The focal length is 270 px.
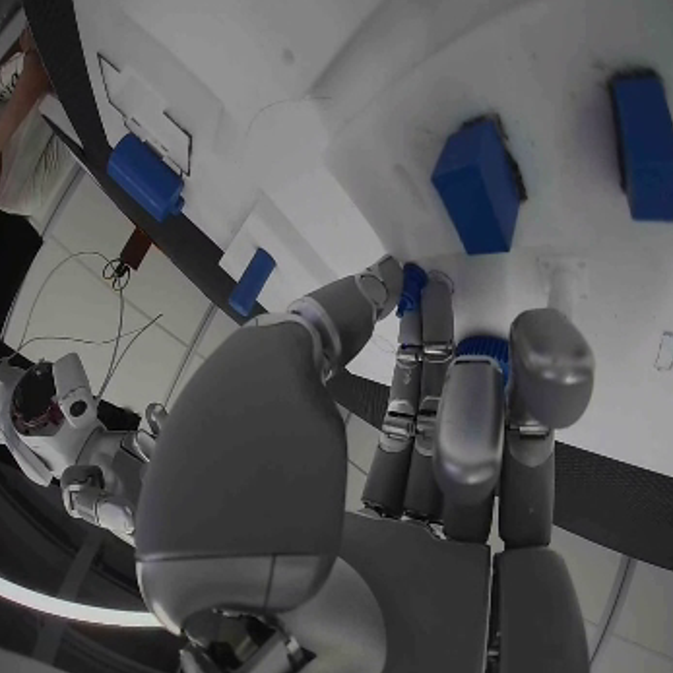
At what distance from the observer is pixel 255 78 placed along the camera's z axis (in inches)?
3.22

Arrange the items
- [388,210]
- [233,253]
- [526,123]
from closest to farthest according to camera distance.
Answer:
[526,123], [388,210], [233,253]

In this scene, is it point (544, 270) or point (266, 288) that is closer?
point (544, 270)

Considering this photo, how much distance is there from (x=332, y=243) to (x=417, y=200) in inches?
2.73

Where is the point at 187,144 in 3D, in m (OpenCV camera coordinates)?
(-0.071, -0.073, 0.103)

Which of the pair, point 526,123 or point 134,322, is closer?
point 526,123

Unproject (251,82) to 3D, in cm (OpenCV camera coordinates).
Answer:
(-3.4, -8.0, 8.4)

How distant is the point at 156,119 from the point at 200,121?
0.028 metres

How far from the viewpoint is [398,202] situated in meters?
0.089

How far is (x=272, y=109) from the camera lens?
91mm

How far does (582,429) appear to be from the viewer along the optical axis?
0.389 ft

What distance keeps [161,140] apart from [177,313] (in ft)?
6.218

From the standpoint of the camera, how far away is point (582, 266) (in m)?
0.061

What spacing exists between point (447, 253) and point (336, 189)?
0.051 metres

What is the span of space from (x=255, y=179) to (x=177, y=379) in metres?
2.034

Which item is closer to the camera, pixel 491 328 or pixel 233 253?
pixel 491 328

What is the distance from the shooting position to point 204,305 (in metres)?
1.838

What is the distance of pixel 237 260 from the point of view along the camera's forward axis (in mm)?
224

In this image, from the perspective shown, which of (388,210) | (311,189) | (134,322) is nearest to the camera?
(388,210)

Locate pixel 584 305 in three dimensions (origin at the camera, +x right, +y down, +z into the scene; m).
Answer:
(0.089, -0.011, 0.069)

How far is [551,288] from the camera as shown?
71mm

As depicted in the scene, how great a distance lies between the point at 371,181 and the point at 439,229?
28 millimetres

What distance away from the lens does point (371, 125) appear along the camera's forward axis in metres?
0.069
